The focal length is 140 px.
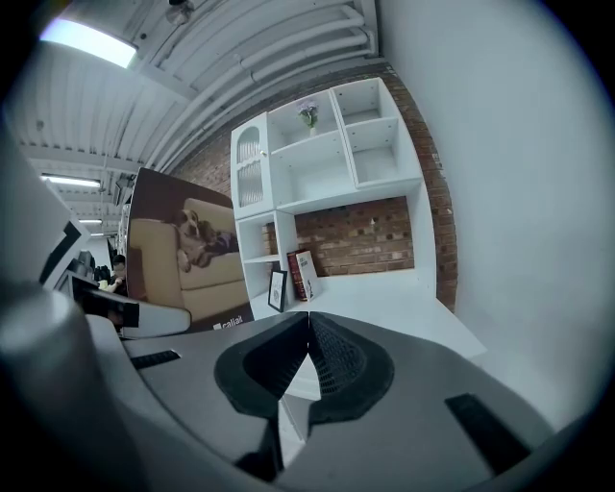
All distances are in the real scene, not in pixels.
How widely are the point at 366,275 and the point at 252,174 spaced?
90.0 cm

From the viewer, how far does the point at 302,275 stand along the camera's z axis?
753 millimetres

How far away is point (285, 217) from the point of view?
0.83 metres

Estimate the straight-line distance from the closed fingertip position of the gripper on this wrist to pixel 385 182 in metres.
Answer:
0.62

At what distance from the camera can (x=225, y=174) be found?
127.0 centimetres

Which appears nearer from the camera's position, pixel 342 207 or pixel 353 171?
pixel 353 171

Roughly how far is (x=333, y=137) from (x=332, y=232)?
0.56m

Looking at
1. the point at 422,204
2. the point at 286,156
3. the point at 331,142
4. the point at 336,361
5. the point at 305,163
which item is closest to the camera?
the point at 336,361

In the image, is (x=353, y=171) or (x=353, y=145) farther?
(x=353, y=145)

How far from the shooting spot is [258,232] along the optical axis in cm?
98.5

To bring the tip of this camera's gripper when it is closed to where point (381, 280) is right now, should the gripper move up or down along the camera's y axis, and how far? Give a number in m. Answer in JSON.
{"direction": "down", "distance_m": 0.169}

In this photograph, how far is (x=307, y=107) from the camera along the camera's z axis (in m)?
0.64

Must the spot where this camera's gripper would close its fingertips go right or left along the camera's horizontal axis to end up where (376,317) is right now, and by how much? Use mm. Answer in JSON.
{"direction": "right", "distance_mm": 267}

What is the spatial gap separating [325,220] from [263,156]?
54.8 cm

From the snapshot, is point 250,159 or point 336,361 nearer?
point 336,361

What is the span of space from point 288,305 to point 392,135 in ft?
3.51

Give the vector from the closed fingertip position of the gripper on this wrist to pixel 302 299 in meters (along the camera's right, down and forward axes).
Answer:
(-0.027, 0.258, 0.662)

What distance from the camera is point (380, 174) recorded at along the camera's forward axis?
0.76m

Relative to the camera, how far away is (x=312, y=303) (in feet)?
2.36

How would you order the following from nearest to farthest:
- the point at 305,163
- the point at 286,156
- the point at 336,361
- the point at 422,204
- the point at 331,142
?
1. the point at 336,361
2. the point at 422,204
3. the point at 331,142
4. the point at 286,156
5. the point at 305,163

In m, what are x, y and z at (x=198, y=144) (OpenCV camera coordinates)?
(-1.487, -1.329, 1.463)

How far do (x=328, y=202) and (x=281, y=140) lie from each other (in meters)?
0.57

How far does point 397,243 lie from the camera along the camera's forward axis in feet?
2.69

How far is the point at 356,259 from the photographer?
91.1 centimetres

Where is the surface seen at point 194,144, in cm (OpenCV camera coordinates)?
(-154.2, -133.2, 144.5)

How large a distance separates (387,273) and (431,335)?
491 mm

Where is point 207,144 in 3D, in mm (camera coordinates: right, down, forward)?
(-1265, -1227, 1393)
